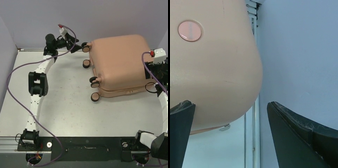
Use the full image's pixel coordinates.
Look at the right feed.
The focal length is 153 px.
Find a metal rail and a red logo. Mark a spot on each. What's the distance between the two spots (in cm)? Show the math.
Metal rail: pixel (253, 133), depth ≈ 43.7 cm
Red logo: pixel (189, 31), depth ≈ 17.0 cm
Gap across the image ≈ 22.8 cm
Depth gap = 43.7 - 17.0 = 26.7 cm
Distance = √(gap across the image² + depth gap²) = √(22.8² + 26.7²) = 35.1 cm
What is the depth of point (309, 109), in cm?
31.9
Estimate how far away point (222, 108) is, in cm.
17.7
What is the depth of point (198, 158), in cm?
35.3
